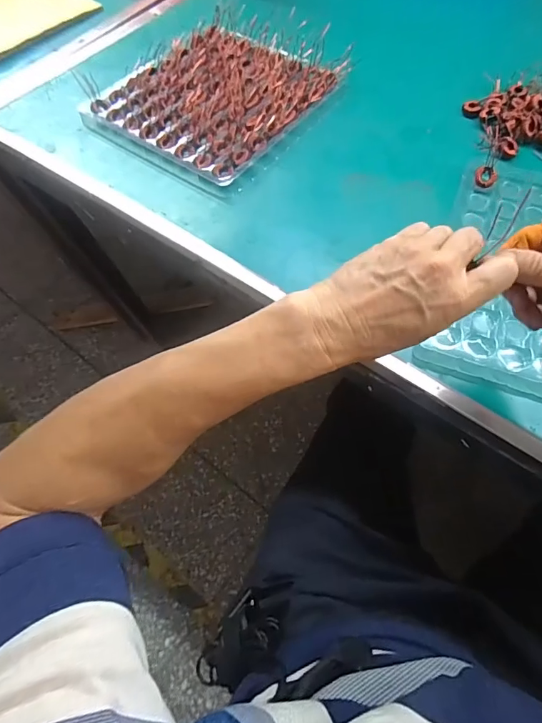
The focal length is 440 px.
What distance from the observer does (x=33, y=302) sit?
1524 millimetres

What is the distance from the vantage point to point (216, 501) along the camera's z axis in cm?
110.6

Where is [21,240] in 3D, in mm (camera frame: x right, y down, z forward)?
(-823, -426, 1582)

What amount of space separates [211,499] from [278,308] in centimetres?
92.1

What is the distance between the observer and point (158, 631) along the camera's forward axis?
101.4cm

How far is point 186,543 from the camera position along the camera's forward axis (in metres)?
1.079

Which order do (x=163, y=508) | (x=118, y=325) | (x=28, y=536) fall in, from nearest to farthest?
(x=28, y=536) → (x=163, y=508) → (x=118, y=325)

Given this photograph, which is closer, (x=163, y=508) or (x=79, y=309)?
(x=163, y=508)

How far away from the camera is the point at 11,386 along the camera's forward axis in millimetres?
1329

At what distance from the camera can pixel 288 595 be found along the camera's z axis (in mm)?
483

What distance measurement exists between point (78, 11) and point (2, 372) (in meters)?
0.938

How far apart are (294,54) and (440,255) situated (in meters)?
0.557

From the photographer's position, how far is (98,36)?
774 mm

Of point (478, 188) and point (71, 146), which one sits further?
point (71, 146)

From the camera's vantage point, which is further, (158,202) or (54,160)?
(54,160)

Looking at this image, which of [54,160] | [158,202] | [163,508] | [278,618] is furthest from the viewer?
[163,508]

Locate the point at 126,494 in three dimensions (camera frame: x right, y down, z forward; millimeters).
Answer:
(-85, 78, 296)

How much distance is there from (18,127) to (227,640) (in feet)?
2.406

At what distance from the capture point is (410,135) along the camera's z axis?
0.560m

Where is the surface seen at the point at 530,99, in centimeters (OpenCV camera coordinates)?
(35.2, -35.5, 51.0)

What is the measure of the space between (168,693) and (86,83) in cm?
110.5

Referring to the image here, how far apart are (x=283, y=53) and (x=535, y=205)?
44.6cm

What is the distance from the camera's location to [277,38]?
640mm
